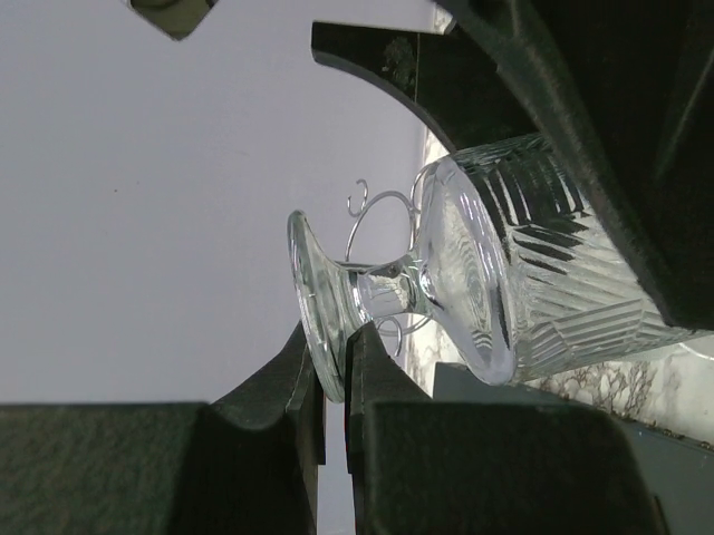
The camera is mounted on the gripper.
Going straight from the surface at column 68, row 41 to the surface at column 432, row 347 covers 68.9 centimetres.
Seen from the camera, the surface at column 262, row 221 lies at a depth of 69.5 centimetres.
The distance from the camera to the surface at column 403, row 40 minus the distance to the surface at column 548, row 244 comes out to 5.8 centimetres.
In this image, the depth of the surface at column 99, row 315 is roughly 58.8 centimetres.
